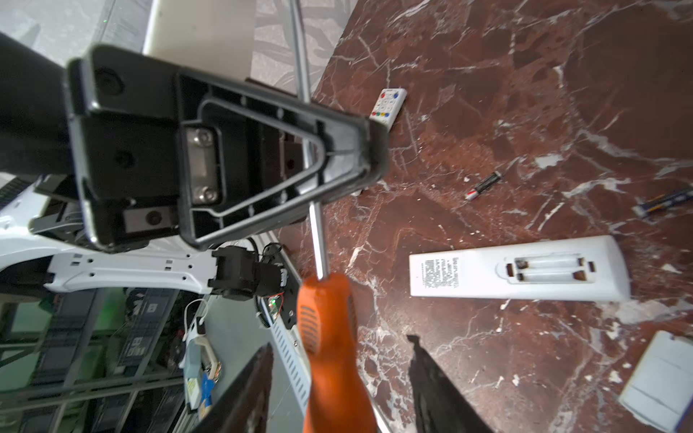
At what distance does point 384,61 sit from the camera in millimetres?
472

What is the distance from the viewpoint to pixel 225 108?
0.312 ft

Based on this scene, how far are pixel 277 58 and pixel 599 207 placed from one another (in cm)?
67.7

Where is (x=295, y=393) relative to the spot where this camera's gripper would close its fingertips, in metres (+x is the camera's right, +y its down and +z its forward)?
(-0.072, 0.232, 0.327)

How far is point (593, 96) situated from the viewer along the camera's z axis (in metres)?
0.239

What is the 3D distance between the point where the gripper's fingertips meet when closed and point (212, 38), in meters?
0.143

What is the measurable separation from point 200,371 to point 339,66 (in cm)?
81.1

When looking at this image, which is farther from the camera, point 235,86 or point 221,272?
point 221,272

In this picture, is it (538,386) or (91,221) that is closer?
(91,221)

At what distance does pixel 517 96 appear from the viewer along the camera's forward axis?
287mm

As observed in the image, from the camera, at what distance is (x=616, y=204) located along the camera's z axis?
211 mm

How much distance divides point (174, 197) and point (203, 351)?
0.734 meters

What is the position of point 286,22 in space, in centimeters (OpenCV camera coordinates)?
(-12.5, -45.3, 60.2)

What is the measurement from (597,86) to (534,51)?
0.267 feet

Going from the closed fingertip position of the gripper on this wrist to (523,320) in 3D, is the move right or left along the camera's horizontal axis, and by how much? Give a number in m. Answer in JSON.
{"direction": "right", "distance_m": 0.180}

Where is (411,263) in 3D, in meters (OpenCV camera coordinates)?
(0.095, 0.054, 0.314)

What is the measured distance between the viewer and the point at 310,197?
3.13 inches

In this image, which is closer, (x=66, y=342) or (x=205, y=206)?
(x=205, y=206)

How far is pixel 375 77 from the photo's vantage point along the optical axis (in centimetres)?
48.0

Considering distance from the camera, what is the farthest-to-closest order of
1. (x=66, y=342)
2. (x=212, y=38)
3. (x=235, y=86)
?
(x=66, y=342), (x=212, y=38), (x=235, y=86)

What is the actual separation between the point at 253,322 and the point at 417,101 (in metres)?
0.550

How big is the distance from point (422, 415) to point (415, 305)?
0.810ft

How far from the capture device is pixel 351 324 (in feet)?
0.286

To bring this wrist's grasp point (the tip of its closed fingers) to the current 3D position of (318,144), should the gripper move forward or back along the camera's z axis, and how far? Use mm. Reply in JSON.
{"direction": "back", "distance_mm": 20}

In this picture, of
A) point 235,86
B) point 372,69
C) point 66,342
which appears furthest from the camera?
point 66,342

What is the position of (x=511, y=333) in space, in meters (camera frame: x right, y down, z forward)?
(0.171, 0.106, 0.239)

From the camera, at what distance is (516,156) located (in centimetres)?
27.3
